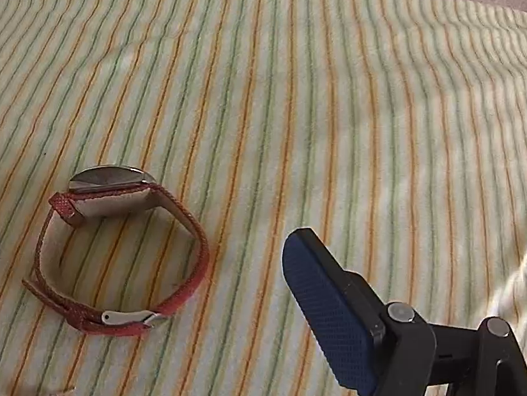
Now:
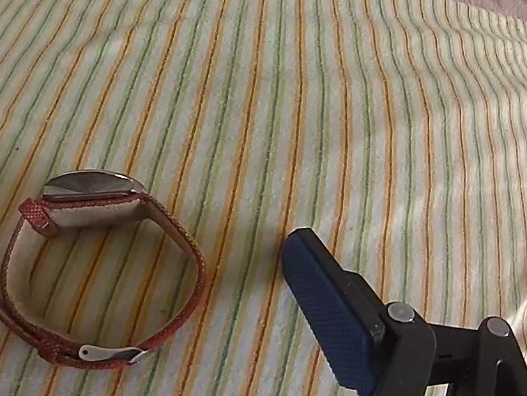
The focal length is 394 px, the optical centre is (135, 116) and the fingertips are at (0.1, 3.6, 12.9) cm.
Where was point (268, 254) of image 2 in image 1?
[264, 233]
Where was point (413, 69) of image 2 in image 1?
[398, 63]
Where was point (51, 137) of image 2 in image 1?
[74, 142]
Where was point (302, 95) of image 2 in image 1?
[293, 94]
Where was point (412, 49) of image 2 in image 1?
[398, 45]
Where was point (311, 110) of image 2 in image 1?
[301, 107]
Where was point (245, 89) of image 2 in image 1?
[242, 92]
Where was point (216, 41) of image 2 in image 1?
[216, 50]
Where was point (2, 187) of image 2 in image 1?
[33, 187]
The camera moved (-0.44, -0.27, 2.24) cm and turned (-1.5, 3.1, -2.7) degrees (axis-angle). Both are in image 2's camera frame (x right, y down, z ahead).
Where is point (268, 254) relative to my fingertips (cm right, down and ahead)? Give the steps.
Same point in image 1: (264, 233)
Lens distortion: noticeable, but triangulation still works here
With the camera's turn undone = (264, 233) rotated by (1.5, -3.1, 2.7) degrees = (235, 225)
Parallax in x = 235 - 268 = -33 px
Pixels from centre = 235 - 135 = 100 px
Depth = (focal length × move right - pixels from centre × move ahead) / parallax = (394 × (-0.44) - 100 × 2.24) / (-33) = (-173.36 - 224) / (-33) = -397.36 / (-33) = 12.0 cm
Right of the camera ≈ 4.4 cm
Down from the camera ≈ 4.6 cm
Offset = (right, down, depth) - fingertips = (4.4, 4.6, 12.0) - (0.1, 3.6, 12.9) = (4.3, 1.0, -0.9) cm
Is that point where the fingertips would close? maybe
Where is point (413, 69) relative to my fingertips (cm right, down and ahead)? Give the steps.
Same point in image 1: (398, 63)
Lens distortion: too large to triangulate
Depth by eye ≈ 14.5 cm
Right of the camera ≈ 12.6 cm
Down from the camera ≈ -2.2 cm
Offset = (right, down, depth) - fingertips = (12.6, -2.2, 14.5) - (0.1, 3.6, 12.9) = (12.5, -5.8, 1.6) cm
Is that point where the fingertips would close? no
